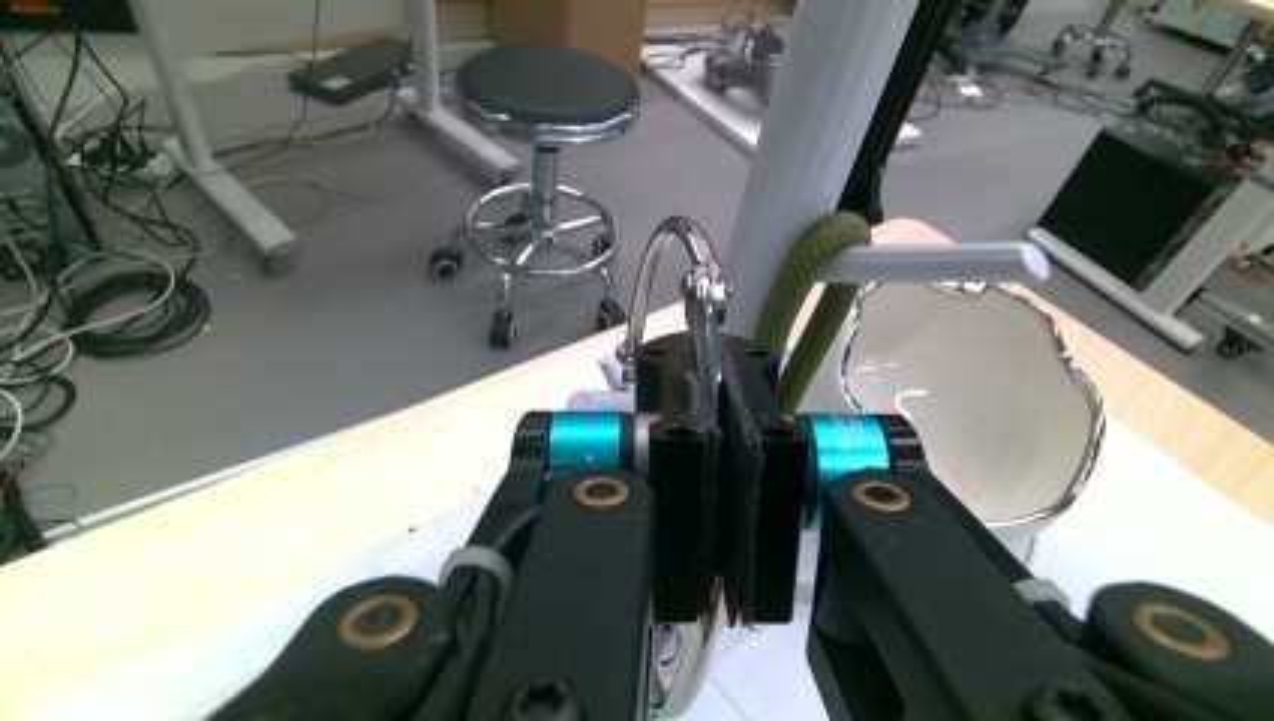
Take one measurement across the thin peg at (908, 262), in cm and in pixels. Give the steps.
Physical size ≈ 4.1 cm
Opposite edges: (827, 264), (1046, 260)
Size in the image = sqrt((1046 - 827)^2 + (264 - 260)^2) = 219 px
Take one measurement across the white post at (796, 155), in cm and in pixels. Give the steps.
Physical size ≈ 1.9 cm
Opposite edges: (759, 141), (848, 176)
Size in the image = sqrt((848 - 759)^2 + (176 - 141)^2) = 96 px
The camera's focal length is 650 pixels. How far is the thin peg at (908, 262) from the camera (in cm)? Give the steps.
Distance from the camera = focal length * physical size / size in the image = 650 * 4.1 / 219 = 12.2 cm
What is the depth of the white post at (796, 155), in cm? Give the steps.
Distance from the camera = focal length * physical size / size in the image = 650 * 1.9 / 96 = 12.9 cm
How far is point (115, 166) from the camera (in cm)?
143.3
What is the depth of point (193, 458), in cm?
102.3
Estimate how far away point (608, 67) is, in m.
1.172
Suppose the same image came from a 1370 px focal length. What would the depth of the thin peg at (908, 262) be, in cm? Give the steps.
Distance from the camera = focal length * physical size / size in the image = 1370 * 4.1 / 219 = 25.6 cm
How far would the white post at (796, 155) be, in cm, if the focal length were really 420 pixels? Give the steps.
Distance from the camera = focal length * physical size / size in the image = 420 * 1.9 / 96 = 8.3 cm
